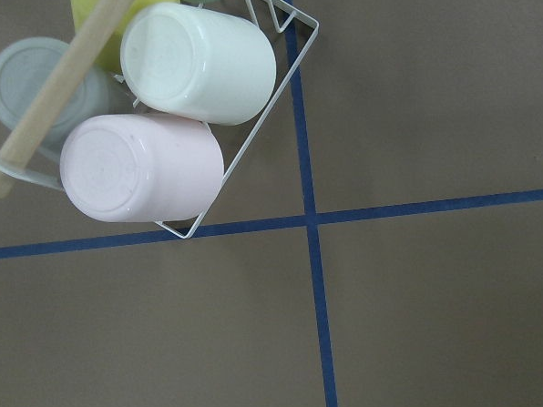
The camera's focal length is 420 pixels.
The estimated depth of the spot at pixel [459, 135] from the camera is 15.0 inches.
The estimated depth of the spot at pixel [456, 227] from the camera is 14.8 inches.
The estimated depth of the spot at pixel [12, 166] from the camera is 8.5 inches.
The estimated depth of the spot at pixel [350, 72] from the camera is 15.4 inches.
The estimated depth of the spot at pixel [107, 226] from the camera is 15.3 inches.
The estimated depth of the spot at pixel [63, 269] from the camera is 15.3 inches.
